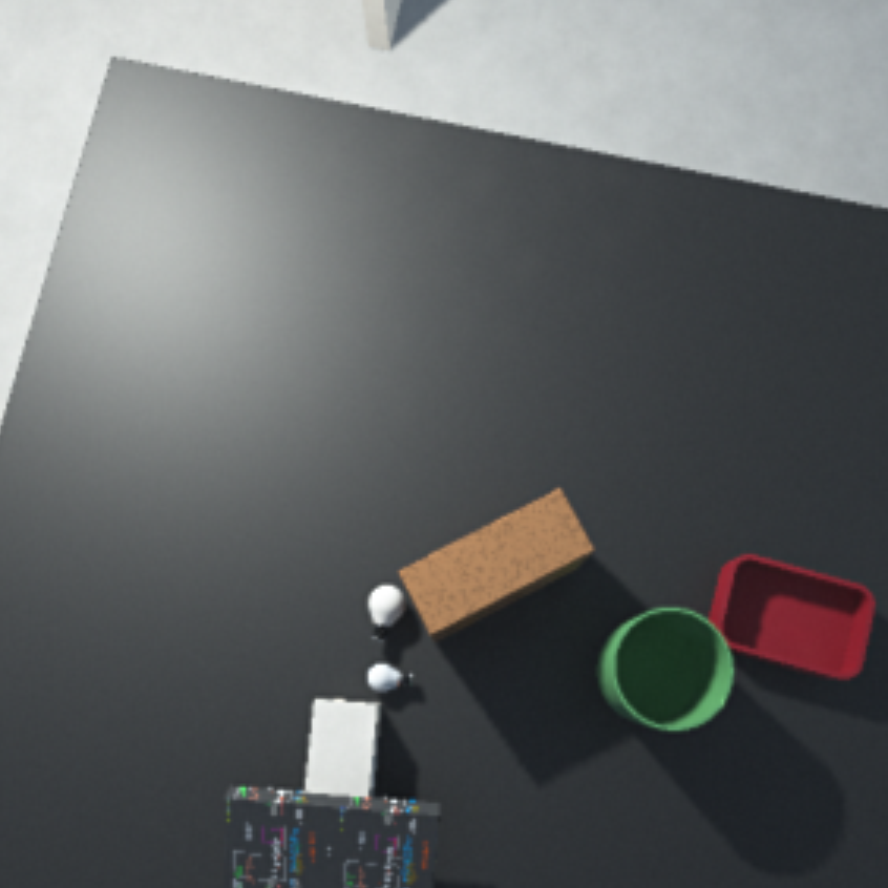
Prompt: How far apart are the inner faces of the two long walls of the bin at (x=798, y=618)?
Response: ~7.4 centimeters

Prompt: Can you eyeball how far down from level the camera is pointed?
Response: ~76°

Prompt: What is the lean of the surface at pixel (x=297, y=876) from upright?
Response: ~65°

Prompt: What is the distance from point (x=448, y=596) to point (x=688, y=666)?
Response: ~23.9 centimeters

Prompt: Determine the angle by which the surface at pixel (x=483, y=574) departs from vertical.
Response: ~90°

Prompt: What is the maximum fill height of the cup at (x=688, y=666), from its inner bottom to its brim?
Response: ~9.8 centimeters

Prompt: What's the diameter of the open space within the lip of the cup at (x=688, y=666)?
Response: ~8.9 centimeters

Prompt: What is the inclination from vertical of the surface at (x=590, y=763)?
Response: ~90°

